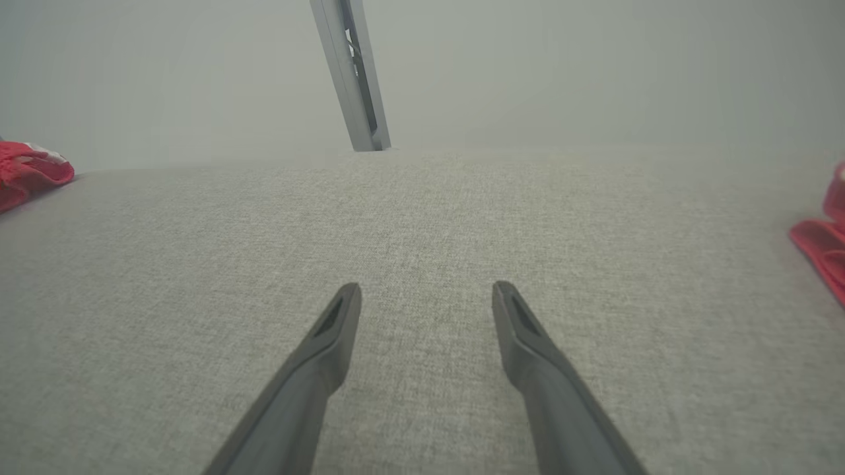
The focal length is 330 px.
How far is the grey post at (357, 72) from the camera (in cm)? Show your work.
True size: about 7.5 cm
Opposite edges: (331, 77), (375, 69)
Size in pixels = sqrt((375 - 331)^2 + (77 - 69)^2) = 45 px
Distance = focal length * true size / size in pixels = 330 * 7.5 / 45 = 55.0 cm
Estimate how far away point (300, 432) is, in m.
0.061
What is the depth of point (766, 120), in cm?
42.4
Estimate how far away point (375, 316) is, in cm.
12.6
